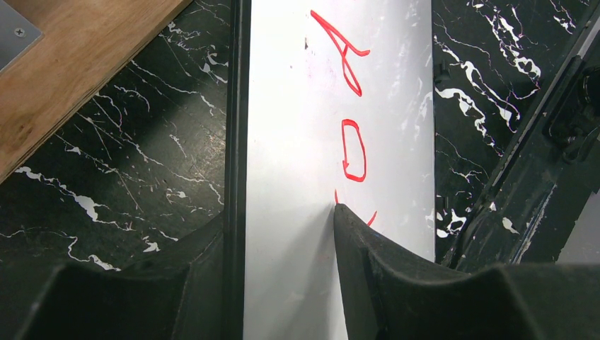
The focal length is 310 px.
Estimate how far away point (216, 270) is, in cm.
8.8
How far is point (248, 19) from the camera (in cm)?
10.4
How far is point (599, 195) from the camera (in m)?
0.41
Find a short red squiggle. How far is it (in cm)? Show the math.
Pixel: (347, 122)
Edge pixels: (353, 121), (355, 180)
Span in pixels = √((355 − 353)² + (180 − 121)²) = 59 px
True span ≈ 3.2 cm
Distance = focal length × true span ÷ span in pixels = 310 × 3.2 ÷ 59 = 16.8 cm
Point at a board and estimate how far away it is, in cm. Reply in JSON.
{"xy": [96, 31], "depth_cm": 28.1}
